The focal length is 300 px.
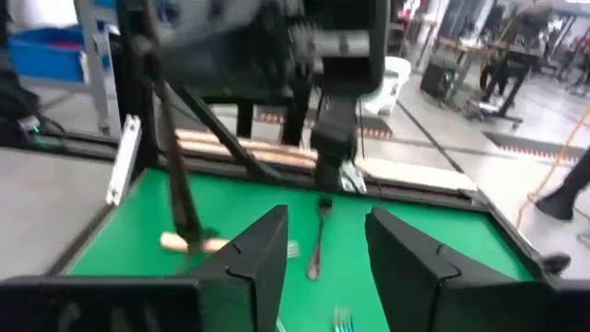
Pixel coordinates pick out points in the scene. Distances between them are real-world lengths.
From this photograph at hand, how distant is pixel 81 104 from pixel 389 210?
2774 mm

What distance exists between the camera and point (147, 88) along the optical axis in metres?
0.496

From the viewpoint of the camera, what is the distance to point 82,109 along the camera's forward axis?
2.376 meters

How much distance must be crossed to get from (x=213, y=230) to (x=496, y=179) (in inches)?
116.79

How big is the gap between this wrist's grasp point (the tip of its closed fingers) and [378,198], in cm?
54.7

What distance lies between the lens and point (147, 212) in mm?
485

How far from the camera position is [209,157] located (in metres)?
0.623

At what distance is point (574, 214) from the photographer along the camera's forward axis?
7.900 ft

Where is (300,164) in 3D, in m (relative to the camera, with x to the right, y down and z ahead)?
(0.004, -0.008, 0.671)

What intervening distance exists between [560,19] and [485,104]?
1.868 meters

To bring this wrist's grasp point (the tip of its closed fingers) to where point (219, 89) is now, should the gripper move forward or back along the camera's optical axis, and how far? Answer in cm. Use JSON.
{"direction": "forward", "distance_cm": 5.1}

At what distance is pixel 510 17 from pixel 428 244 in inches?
201.15

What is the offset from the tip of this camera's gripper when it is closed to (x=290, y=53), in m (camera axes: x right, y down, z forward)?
(-0.016, -0.088, 0.072)

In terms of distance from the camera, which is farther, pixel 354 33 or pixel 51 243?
pixel 51 243

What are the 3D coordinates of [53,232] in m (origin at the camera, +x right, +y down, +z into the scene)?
(-0.348, 0.091, 0.418)

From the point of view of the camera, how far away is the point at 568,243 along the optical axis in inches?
81.17

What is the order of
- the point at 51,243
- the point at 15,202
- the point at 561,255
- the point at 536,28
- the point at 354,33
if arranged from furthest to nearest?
the point at 536,28 → the point at 561,255 → the point at 15,202 → the point at 51,243 → the point at 354,33

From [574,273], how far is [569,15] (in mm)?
4398

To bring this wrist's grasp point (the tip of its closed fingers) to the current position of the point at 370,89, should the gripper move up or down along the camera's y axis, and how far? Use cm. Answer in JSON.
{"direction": "up", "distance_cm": 6.5}

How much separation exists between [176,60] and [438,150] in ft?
10.770

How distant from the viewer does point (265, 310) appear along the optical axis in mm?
70

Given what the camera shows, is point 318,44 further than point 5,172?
No

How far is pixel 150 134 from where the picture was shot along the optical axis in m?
0.541

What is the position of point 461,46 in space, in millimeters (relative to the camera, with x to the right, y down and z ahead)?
(2377, -1783, 4351)

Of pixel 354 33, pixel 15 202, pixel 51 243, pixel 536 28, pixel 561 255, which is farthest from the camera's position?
pixel 536 28

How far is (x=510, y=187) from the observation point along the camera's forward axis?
262.1cm

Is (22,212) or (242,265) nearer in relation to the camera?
(242,265)
